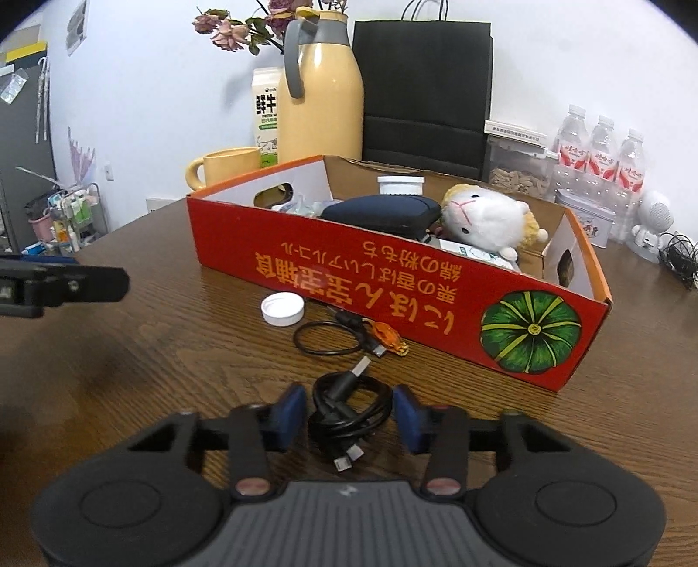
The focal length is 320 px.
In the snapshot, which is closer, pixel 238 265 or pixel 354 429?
pixel 354 429

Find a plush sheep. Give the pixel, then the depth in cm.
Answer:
(484,213), 21.2 cm

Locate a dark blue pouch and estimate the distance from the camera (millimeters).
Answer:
(380,209), 207 millimeters

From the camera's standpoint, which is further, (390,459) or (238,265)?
(238,265)

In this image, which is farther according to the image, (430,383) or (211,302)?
(211,302)

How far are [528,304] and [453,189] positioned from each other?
169mm

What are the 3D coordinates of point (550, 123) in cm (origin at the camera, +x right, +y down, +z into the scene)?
(37.9, -36.1, 44.5)

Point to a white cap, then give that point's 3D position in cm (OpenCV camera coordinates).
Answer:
[282,309], at (-4.6, -0.4, 22.4)

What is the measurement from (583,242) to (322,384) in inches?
9.00

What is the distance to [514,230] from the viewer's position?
0.21m

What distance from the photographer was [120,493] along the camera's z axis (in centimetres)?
4.4

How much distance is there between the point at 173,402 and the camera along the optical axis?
163 mm

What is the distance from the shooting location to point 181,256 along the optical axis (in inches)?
12.31

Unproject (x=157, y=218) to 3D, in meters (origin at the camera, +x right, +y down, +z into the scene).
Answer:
(-0.300, -0.151, 0.427)

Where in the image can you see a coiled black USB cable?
[345,406]

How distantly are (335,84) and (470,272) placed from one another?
387 mm

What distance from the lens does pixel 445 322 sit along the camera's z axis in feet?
0.62

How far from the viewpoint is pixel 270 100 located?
0.50m

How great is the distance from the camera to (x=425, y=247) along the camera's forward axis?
0.553 feet

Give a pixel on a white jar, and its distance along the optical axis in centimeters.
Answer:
(400, 184), 25.7 centimeters

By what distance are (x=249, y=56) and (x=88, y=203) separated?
125.2cm

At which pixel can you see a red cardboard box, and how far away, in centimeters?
[393, 279], 19.2 centimeters

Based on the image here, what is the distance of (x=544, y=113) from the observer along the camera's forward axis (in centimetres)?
43.9
